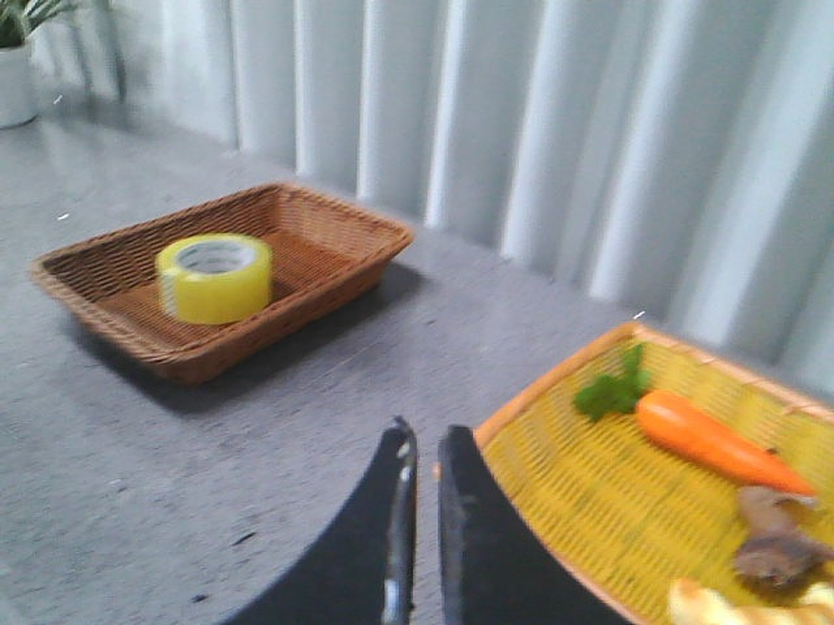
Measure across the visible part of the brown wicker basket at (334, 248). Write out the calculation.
Physical size ≈ 34.2 cm
Edge pixels: (89, 328), (408, 228)
Size in pixels = √((408 − 89)² + (328 − 228)²) = 334 px
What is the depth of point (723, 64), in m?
0.622
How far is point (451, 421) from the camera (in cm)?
56.2
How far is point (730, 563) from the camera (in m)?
0.443
